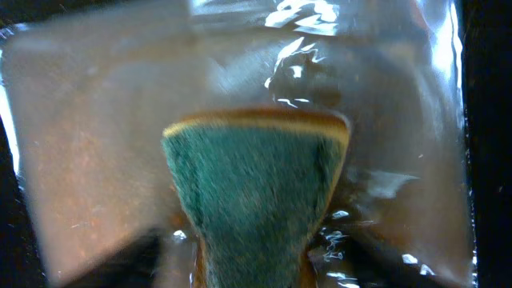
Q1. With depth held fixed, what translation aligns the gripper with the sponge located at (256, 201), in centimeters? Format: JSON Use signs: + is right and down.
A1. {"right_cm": 0.1, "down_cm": -1.3}

